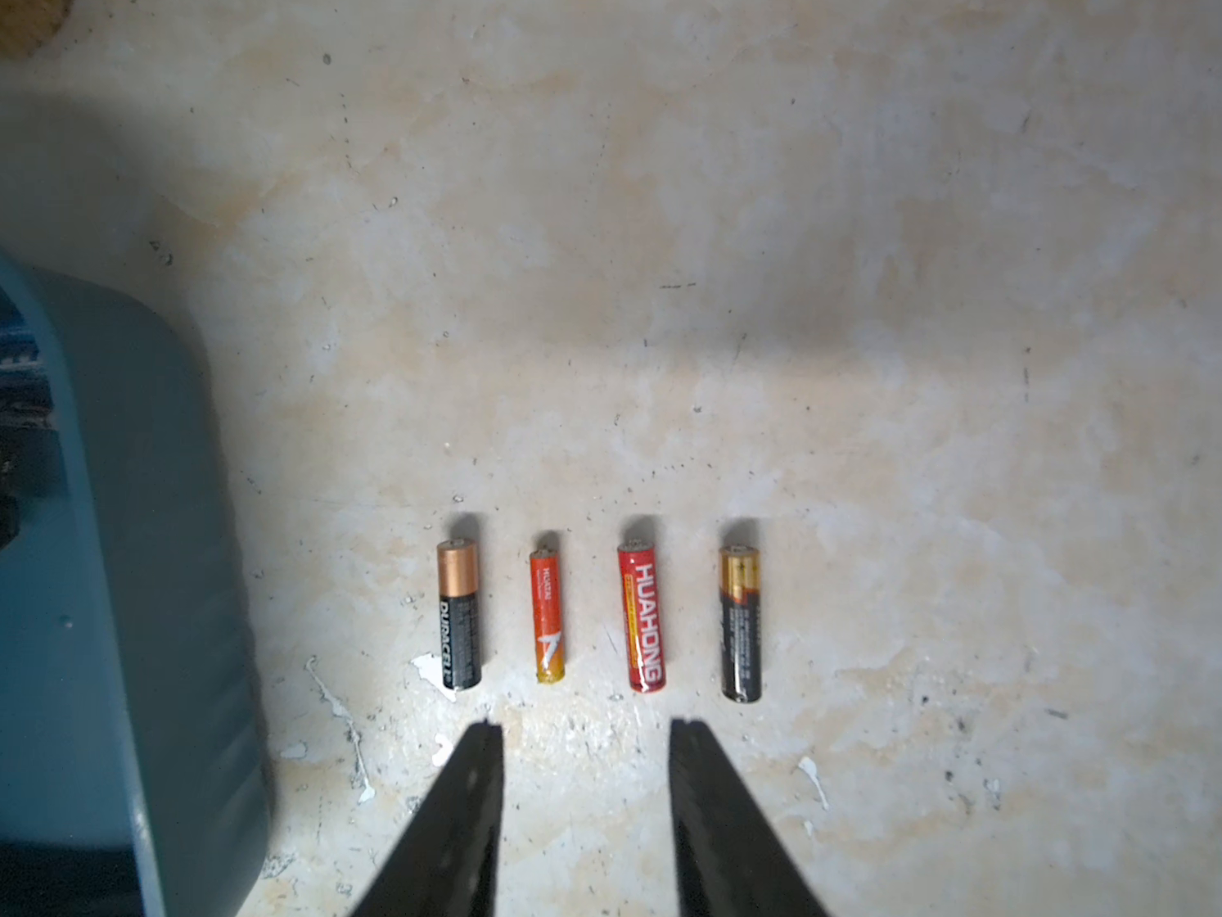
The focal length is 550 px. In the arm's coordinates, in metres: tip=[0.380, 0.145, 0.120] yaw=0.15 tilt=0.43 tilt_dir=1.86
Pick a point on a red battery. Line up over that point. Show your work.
Red battery: at (640, 592)
Spot straight below the gripper: (590, 581)
Error right in the picture: about 0.017 m
Error up in the picture: about 0.000 m
Picture right, in the arm's axes = (cos(yaw), sin(yaw)) = (cos(0.15), sin(0.15)) = (0.989, 0.149)
Picture up, in the arm's axes = (-sin(yaw), cos(yaw)) = (-0.149, 0.989)
Move = error right * picture right + error up * picture up = 0.017 * (0.989, 0.149) + 0.000 * (-0.149, 0.989) = (0.017, 0.003) m
Goal = tip + move = (0.380, 0.145) + (0.017, 0.003) = (0.397, 0.148) m
Length of the move = sqrt(0.017^2 + 0.003^2) = 0.017 m
Lined up already (within 0.02 m)? 0.017 < 0.02, so yes
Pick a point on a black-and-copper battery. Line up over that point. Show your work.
Black-and-copper battery: at (738, 558)
Spot straight below the gripper: (590, 581)
Error right in the picture: about 0.050 m
Error up in the picture: about 0.012 m
Picture right, in the arm's axes = (cos(yaw), sin(yaw)) = (cos(0.15), sin(0.15)) = (0.989, 0.149)
Picture up, in the arm's axes = (-sin(yaw), cos(yaw)) = (-0.149, 0.989)
Move = error right * picture right + error up * picture up = 0.050 * (0.989, 0.149) + 0.012 * (-0.149, 0.989) = (0.048, 0.019) m
Goal = tip + move = (0.380, 0.145) + (0.048, 0.019) = (0.428, 0.164) m
Length of the move = sqrt(0.048^2 + 0.019^2) = 0.052 m
Lined up already (within 0.02 m)? 0.052 >= 0.02, so no
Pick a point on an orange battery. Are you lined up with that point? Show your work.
Orange battery: at (542, 562)
Spot straight below the gripper: (590, 581)
Error right in the picture: about -0.017 m
Error up in the picture: about 0.009 m
Picture right, in the arm's axes = (cos(yaw), sin(yaw)) = (cos(0.15), sin(0.15)) = (0.989, 0.149)
Picture up, in the arm's axes = (-sin(yaw), cos(yaw)) = (-0.149, 0.989)
Move = error right * picture right + error up * picture up = -0.017 * (0.989, 0.149) + 0.009 * (-0.149, 0.989) = (-0.018, 0.006) m
Goal = tip + move = (0.380, 0.145) + (-0.018, 0.006) = (0.362, 0.151) m
Length of the move = sqrt((-0.018)^2 + 0.006^2) = 0.019 m
Lined up (within 0.02 m)? 0.019 < 0.02, so yes
